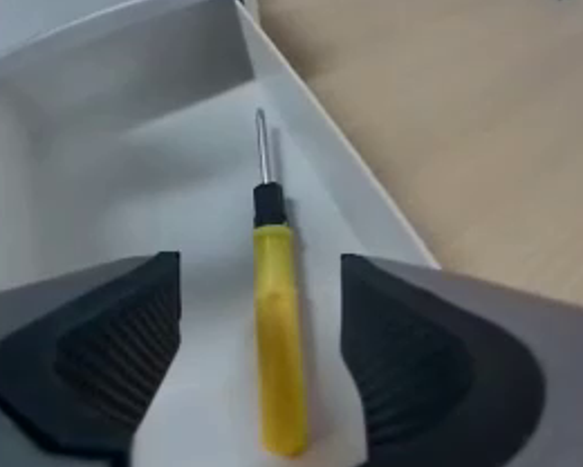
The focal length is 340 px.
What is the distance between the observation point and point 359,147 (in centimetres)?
20.9

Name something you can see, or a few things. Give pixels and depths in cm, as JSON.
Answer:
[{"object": "screwdriver handle", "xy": [279, 333], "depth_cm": 14.9}]

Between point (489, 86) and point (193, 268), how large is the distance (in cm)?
24.2

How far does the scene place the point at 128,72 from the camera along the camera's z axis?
0.564 ft

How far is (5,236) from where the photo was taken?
13.9 centimetres

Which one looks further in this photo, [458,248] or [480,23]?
[480,23]

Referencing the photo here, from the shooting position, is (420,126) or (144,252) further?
(420,126)

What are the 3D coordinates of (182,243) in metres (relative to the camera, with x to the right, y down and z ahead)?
(-0.056, 0.007, 0.177)

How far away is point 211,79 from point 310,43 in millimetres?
100

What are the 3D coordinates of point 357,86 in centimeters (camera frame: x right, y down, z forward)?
(5.1, -10.3, 22.7)

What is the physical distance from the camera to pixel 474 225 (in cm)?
19.0

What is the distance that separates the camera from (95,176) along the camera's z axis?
0.616 ft

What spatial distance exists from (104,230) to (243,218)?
0.078 metres

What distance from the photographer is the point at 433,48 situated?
24.2 centimetres

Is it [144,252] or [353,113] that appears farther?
[353,113]

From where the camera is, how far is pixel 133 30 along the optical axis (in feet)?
0.495

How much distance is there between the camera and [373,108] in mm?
220

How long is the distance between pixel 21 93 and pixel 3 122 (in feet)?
0.068
